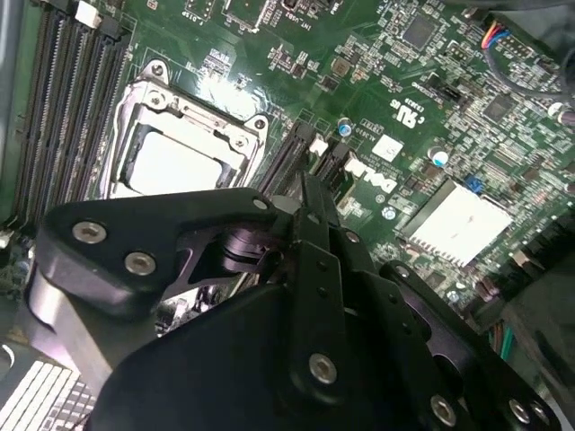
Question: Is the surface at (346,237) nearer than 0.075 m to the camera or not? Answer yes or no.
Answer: no

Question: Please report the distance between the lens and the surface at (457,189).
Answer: 0.197 m

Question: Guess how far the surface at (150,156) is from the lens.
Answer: 0.190 m

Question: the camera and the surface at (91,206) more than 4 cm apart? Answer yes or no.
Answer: yes

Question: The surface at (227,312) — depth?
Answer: 0.075 m

